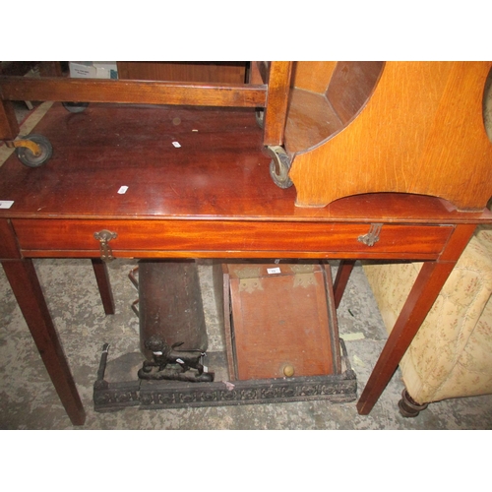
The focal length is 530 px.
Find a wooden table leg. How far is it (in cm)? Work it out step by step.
Location: (412, 315)
Edge pixels: (359, 413), (465, 224)
Size in the image = √((465 − 359)² + (413 − 224)²) = 217 px
Physical size ≈ 50.3 cm
Depth = focal length × physical size ÷ size in the image = 530 × 50.3 ÷ 217 = 122.9 cm
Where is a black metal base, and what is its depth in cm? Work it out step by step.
Location: (221, 391)
Edge pixels: (93, 397), (355, 385)
Size in the image = √((355 − 93)² + (397 − 385)²) = 262 px
Physical size ≈ 71.2 cm
Depth = focal length × physical size ÷ size in the image = 530 × 71.2 ÷ 262 = 144.0 cm
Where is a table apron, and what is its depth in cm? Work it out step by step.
Location: (228, 238)
Edge pixels: (16, 234), (445, 242)
Size in the image = √((445 − 16)² + (242 − 234)²) = 429 px
Physical size ≈ 87.3 cm
Depth = focal length × physical size ÷ size in the image = 530 × 87.3 ÷ 429 = 107.9 cm
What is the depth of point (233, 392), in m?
1.427
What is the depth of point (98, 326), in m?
1.674
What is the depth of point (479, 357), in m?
1.281
